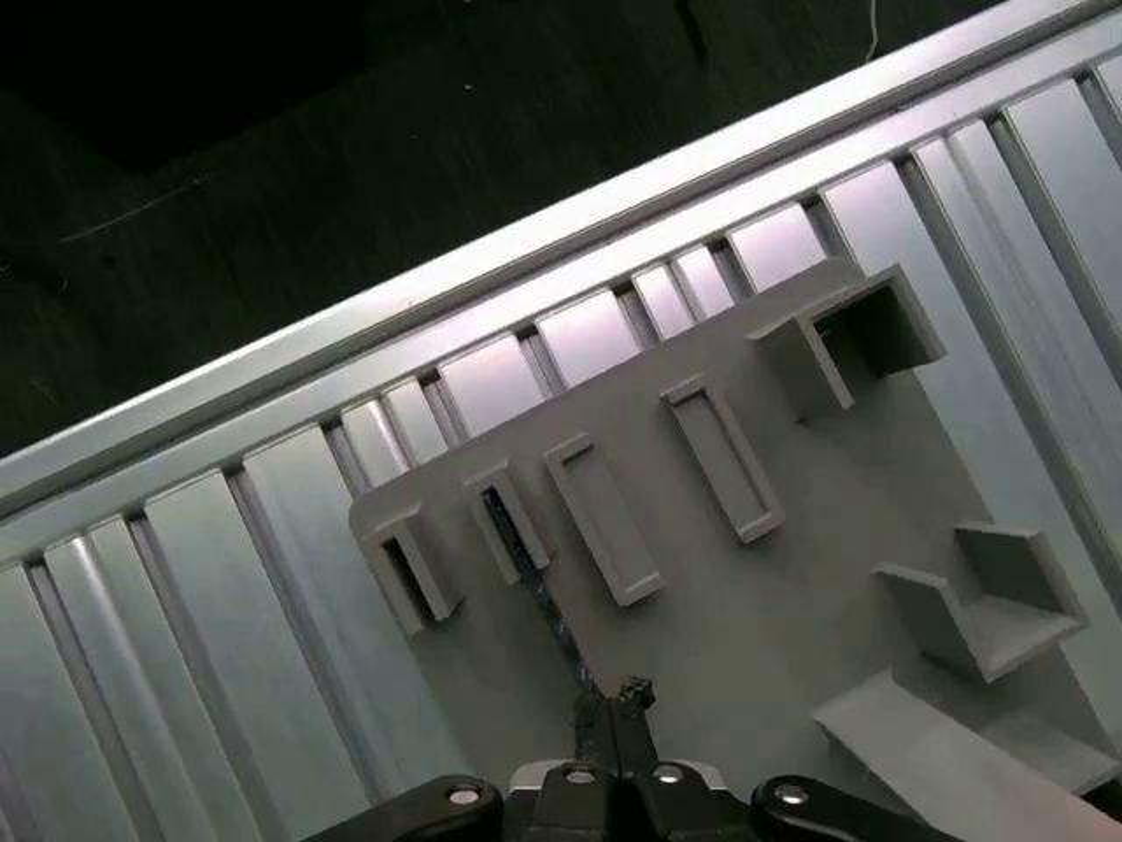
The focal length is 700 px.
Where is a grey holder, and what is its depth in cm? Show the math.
Location: (1022, 609)
Opposite edges: (912, 636), (1056, 560)
Size in pixels = sqrt((1056 - 912)^2 + (636 - 560)^2) = 163 px
Physical size: about 5.2 cm
Depth = focal length * physical size / size in pixels = 700 * 5.2 / 163 = 22.3 cm
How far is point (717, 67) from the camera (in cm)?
106.3
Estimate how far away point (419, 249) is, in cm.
103.5
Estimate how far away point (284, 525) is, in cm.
25.1
